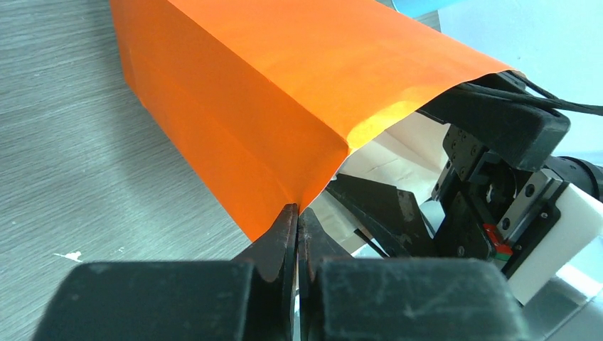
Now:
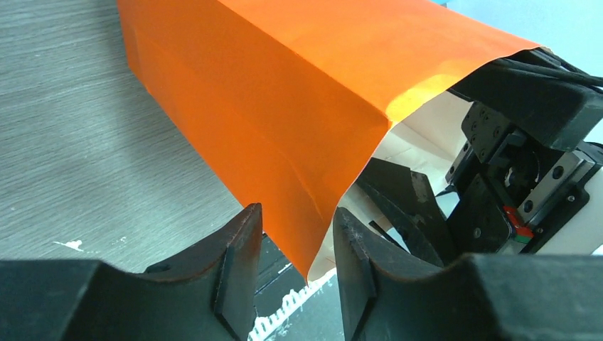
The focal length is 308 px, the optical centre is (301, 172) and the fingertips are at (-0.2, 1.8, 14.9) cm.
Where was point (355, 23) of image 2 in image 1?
[333, 48]
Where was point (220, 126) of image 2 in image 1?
[210, 144]
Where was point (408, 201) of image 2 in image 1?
[394, 221]
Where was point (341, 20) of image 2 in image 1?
[319, 45]
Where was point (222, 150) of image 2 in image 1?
[213, 165]
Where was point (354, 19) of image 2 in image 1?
[331, 44]
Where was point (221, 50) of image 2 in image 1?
[208, 74]
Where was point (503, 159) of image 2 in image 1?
[482, 176]
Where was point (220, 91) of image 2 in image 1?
[209, 112]
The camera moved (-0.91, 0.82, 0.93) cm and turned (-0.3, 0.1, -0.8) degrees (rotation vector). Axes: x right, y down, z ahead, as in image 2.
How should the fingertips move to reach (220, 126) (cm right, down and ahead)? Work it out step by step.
Match in image 1: (210, 144)
Lens distortion: small
Corrected for the turn = (210, 144) rotated by (0.3, -0.1, 0.8) degrees = (210, 141)
Parallax in y = 141 - 126 = 15 px
Pixels from centre = 141 - 172 = -31 px
Depth = (focal length * move down - pixels from centre * move ahead) / parallax = (308 * 0.82 - (-31) * 0.93) / 15 = (252.56 - (-28.83)) / 15 = 281.39 / 15 = 18.8 cm
Right of the camera = (x - centre x) * depth / focal length = (220 - 301) * 18.8 / 308 = -4.9 cm
Down from the camera = (y - centre y) * depth / focal length = (126 - 172) * 18.8 / 308 = -2.8 cm
From the fingertips = (right, down, depth) - fingertips = (-4.9, -2.8, 18.8) - (-0.2, 1.8, 14.9) = (-4.7, -4.6, 3.9) cm
Between the fingers? no
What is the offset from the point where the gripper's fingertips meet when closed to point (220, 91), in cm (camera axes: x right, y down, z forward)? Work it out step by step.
Match in image 1: (209, 112)
Lens distortion: small
Corrected for the turn = (209, 112) rotated by (0.3, -0.1, 0.8) degrees = (209, 109)
Parallax in y = 109 - 91 = 18 px
Pixels from centre = 109 - 172 = -63 px
Depth = (focal length * move down - pixels from centre * move ahead) / parallax = (308 * 0.82 - (-63) * 0.93) / 18 = (252.56 - (-58.59)) / 18 = 311.15 / 18 = 17.3 cm
Right of the camera = (x - centre x) * depth / focal length = (220 - 301) * 17.3 / 308 = -4.5 cm
Down from the camera = (y - centre y) * depth / focal length = (91 - 172) * 17.3 / 308 = -4.5 cm
From the fingertips = (right, down, depth) - fingertips = (-4.5, -4.5, 17.3) - (-0.2, 1.8, 14.9) = (-4.3, -6.3, 2.4) cm
Between the fingers? no
